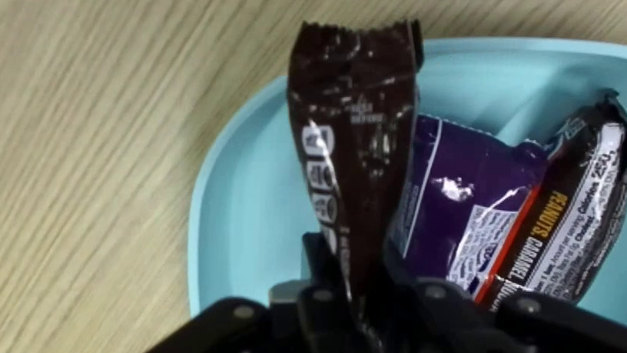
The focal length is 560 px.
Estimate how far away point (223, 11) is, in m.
0.194
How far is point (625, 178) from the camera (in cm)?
19.3
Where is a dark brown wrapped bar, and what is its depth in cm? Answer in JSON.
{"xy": [359, 94], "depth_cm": 12.5}
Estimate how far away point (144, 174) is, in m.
0.224
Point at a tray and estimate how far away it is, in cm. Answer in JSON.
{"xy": [236, 209], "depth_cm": 23.2}
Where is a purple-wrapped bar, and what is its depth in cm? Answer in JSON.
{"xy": [456, 198], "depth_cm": 19.4}
